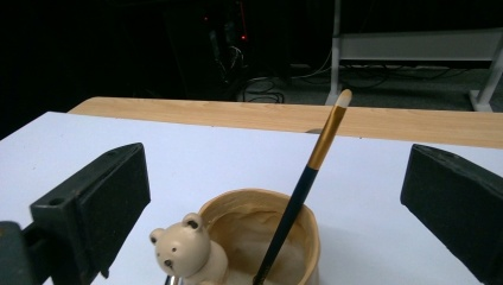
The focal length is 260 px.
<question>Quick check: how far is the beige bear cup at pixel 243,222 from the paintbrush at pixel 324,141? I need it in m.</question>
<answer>roughly 0.088 m</answer>
